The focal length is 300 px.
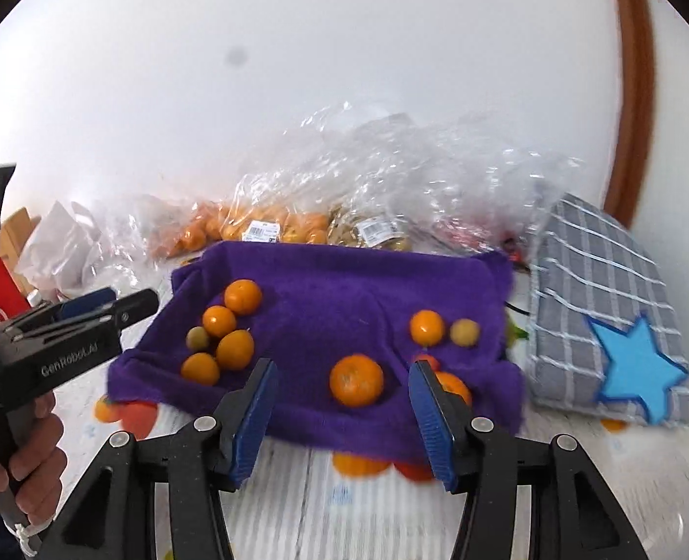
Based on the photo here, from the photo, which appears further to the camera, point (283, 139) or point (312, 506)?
point (283, 139)

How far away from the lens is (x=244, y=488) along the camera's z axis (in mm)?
172

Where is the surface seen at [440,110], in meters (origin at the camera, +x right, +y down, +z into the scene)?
(0.149, -0.263, 0.397)

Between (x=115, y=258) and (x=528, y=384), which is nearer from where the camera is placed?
(x=528, y=384)

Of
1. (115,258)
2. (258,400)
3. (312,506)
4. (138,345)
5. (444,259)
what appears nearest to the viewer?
(258,400)

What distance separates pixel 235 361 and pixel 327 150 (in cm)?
31.8

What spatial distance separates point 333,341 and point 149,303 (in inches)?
6.57

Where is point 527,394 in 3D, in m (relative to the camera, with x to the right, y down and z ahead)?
(0.162, 0.100, 0.218)

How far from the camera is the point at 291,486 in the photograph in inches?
6.92

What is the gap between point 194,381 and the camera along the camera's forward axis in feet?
0.72

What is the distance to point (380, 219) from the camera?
1.274ft

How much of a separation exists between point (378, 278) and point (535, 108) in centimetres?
39.8

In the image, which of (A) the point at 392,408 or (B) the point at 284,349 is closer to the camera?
(A) the point at 392,408

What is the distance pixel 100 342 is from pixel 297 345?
0.620 ft

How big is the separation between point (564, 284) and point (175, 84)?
2.110 feet

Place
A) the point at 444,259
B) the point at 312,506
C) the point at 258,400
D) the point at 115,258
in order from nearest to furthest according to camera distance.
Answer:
the point at 258,400, the point at 312,506, the point at 444,259, the point at 115,258

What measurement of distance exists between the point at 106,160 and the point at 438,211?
65.6 centimetres

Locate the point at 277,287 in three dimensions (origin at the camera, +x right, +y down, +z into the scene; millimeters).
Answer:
(-78, 9, 346)

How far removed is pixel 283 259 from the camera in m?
0.36

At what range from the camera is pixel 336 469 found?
0.614 feet

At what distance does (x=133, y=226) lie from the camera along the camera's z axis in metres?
0.37

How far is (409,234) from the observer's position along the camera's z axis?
1.182ft

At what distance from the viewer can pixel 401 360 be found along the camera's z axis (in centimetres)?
25.0
